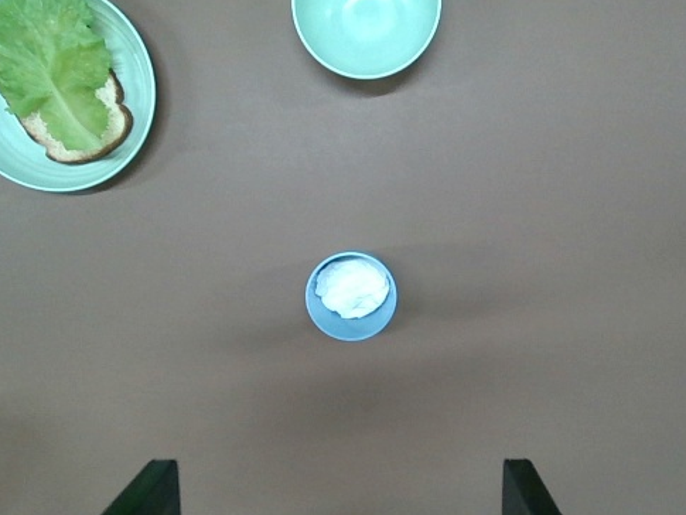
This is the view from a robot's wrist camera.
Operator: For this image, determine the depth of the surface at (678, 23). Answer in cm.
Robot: 53.0 cm
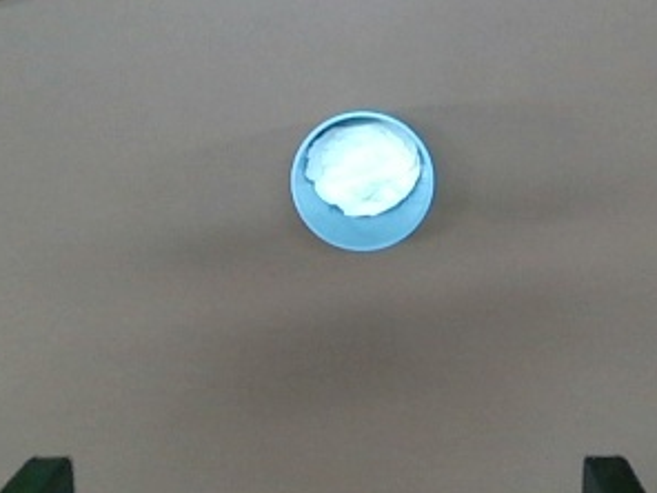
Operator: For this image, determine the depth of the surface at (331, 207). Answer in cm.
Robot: 54.1 cm
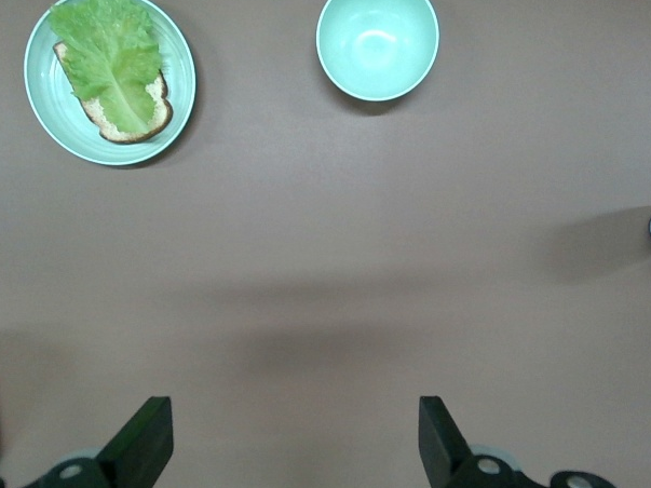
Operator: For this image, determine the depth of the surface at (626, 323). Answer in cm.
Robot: 56.5 cm
